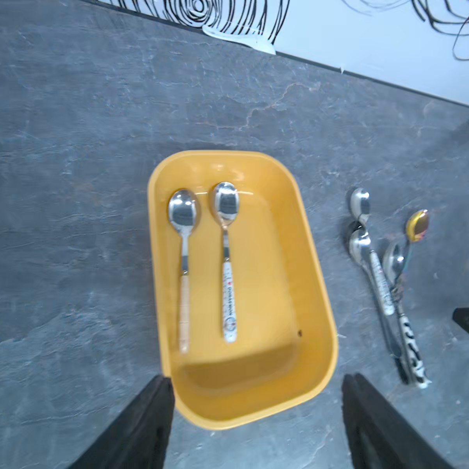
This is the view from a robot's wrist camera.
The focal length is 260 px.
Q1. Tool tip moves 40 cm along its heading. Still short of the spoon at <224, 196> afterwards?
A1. no

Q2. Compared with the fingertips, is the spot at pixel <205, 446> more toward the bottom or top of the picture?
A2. The spot at pixel <205, 446> is closer to the bottom edge than the fingertips.

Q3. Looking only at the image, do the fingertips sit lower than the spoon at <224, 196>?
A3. Yes.

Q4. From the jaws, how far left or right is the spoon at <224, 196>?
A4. Approximately 39 mm to the left.

